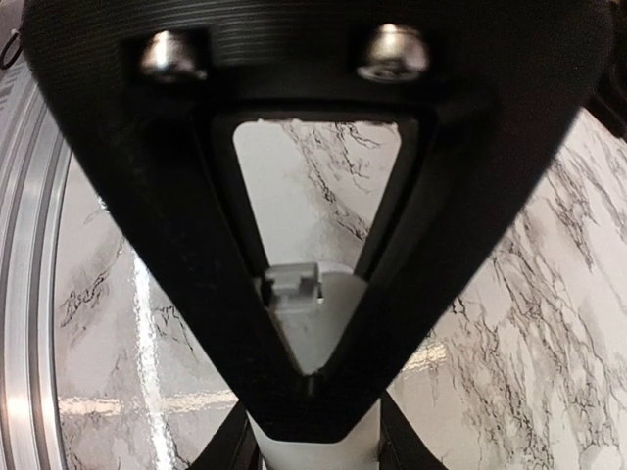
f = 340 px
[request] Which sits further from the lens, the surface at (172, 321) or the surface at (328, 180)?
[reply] The surface at (328, 180)
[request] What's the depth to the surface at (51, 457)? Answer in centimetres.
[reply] Around 11.9 centimeters
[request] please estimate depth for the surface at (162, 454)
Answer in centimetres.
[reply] Around 13.3 centimeters
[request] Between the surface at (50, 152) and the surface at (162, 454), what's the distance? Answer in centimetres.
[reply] Around 22.1 centimeters
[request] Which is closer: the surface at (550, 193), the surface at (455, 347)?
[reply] The surface at (455, 347)
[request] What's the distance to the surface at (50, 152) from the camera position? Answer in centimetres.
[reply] Around 20.0 centimeters
